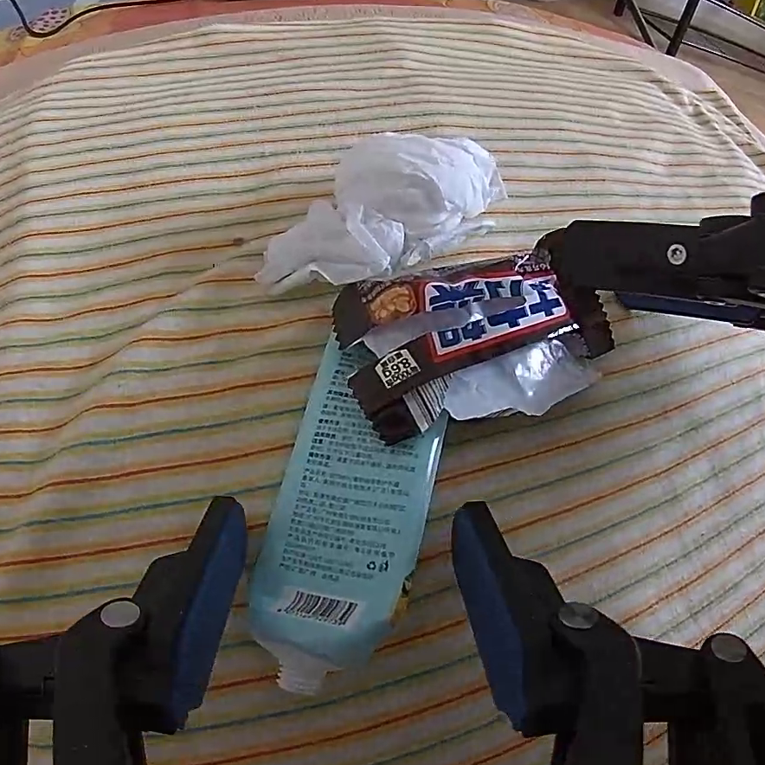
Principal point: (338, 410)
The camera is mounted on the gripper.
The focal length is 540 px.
Operator: Along the camera axes (x right, y down, z forward), how far is the light blue squeeze tube from the camera in each direction? Give signed values in millimetres.
Robot: 2, 30, 115
Operator: What are the camera-frame x, y, z coordinates of the crumpled white tissue, in millimetres? The axes are x right, y down, z forward.
Robot: 17, -50, 147
Operator: Where in 3D space is the silvery wrapper scrap, relative to the camera? Use the camera axes x right, y down, z forward and give the answer in millimetres.
Robot: 50, 2, 137
